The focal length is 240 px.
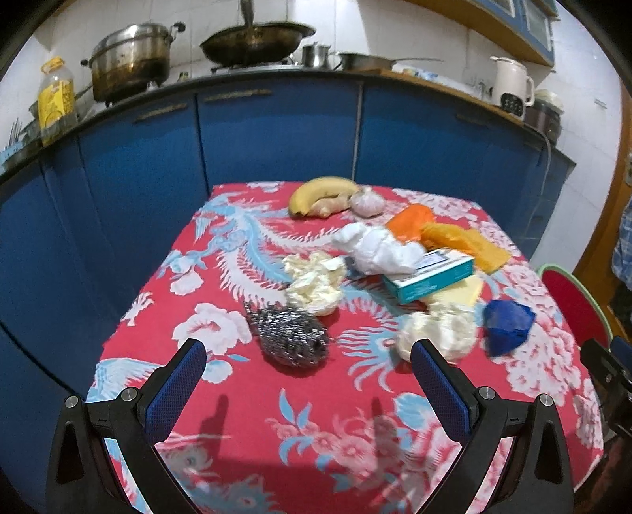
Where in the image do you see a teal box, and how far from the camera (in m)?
(431, 275), 0.201 m

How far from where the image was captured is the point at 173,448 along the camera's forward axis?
118 millimetres

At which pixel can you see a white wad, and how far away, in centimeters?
(377, 249), 21.6 centimeters

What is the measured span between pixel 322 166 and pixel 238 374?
532mm

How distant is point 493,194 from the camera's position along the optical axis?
0.688 meters

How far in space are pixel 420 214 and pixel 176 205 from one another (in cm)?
57.3

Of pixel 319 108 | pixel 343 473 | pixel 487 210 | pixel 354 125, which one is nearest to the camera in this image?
pixel 343 473

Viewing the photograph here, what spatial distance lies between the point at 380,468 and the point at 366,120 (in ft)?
2.084

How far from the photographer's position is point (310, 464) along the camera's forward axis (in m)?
0.122

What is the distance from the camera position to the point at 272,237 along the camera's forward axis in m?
0.317

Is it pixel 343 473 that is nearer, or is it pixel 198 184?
pixel 343 473

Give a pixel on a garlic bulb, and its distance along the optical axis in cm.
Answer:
(367, 202), 34.4 cm

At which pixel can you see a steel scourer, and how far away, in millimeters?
(290, 336), 160 millimeters

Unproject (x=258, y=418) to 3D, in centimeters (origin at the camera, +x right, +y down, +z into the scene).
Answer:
(-3.7, 10.4, 14.6)

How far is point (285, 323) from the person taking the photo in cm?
16.6

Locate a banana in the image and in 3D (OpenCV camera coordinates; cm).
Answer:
(320, 190), at (1.6, -13.0, 38.1)

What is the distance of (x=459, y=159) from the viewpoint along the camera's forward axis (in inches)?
23.28

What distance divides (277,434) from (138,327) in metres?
0.170

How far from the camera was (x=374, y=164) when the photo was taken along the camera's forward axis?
58.6cm

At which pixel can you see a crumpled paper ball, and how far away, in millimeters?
(439, 330), 152 millimeters

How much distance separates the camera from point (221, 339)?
0.643 ft

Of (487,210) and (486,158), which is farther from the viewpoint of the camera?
(487,210)

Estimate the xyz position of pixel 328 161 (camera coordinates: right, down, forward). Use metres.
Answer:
(0.044, -0.271, 0.566)
